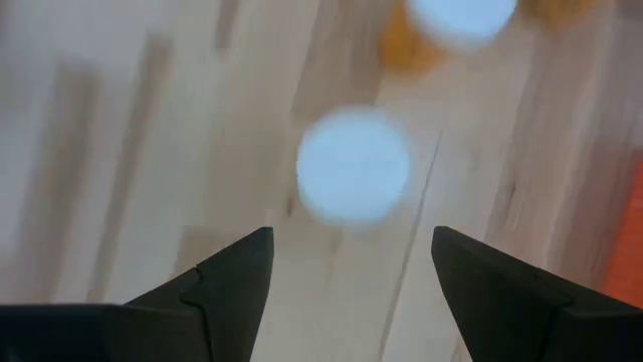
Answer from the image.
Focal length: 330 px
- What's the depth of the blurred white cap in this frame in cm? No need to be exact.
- 12 centimeters
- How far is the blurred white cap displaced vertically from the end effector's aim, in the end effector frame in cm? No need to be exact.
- 2 centimeters up
